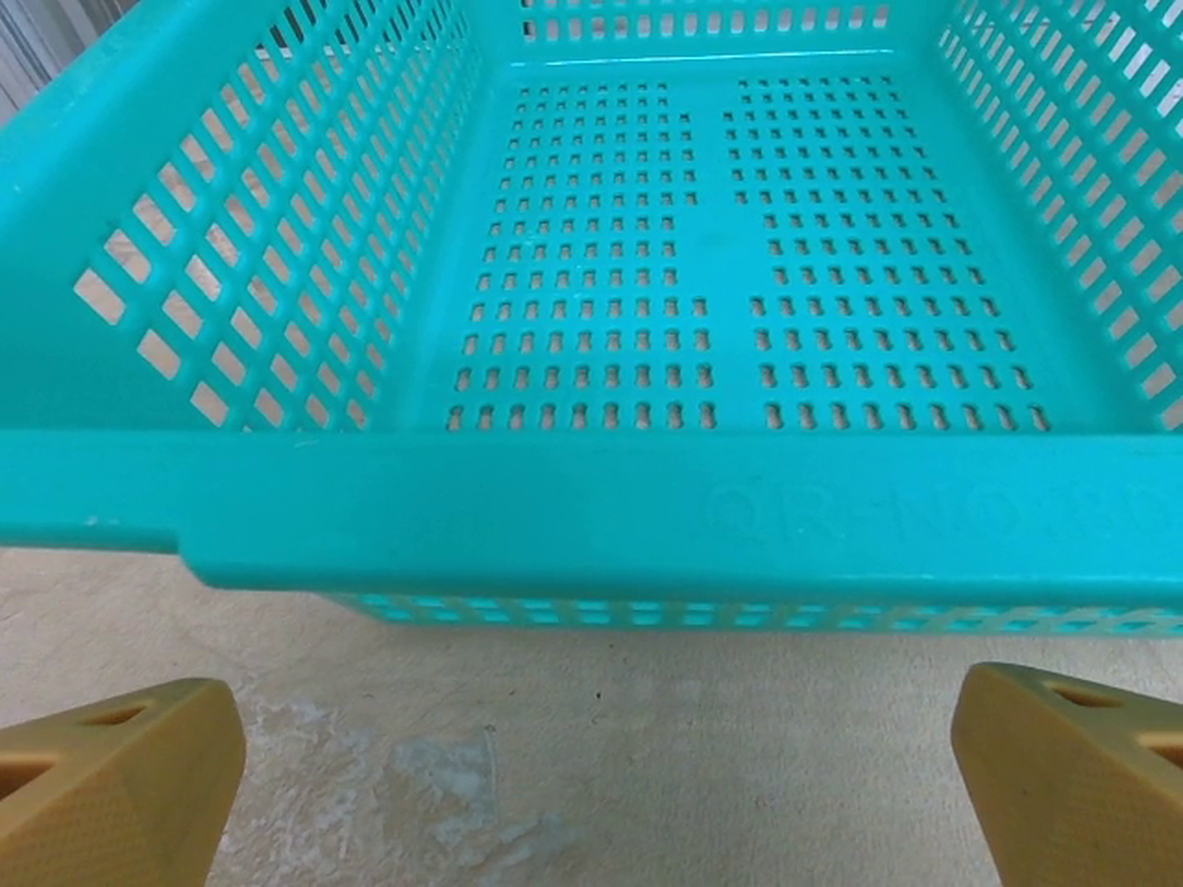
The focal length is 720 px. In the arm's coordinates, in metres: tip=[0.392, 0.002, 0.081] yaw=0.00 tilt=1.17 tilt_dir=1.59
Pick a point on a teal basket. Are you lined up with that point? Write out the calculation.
Teal basket: pixel (601, 313)
Spot straight below the gripper: (590, 701)
Gap right in the image ≈ 0.001 m
Gap up in the image ≈ 0.146 m
Image right, in the arm's axes = (cos(yaw), sin(yaw)) = (cos(0.00), sin(0.00)) = (1.000, 0.000)
Image up, in the arm's axes = (-sin(yaw), cos(yaw)) = (0.000, 1.000)
Move = gap right × image right + gap up × image up = 0.001 × (1.000, 0.000) + 0.146 × (0.000, 1.000) = (0.001, 0.146) m
Goal = tip + move = (0.392, 0.002) + (0.001, 0.146) = (0.393, 0.148) m
Length of the move = √(0.001² + 0.146²) = 0.146 m
Lined up (within 0.02 m)? 0.146 ≥ 0.02, so no
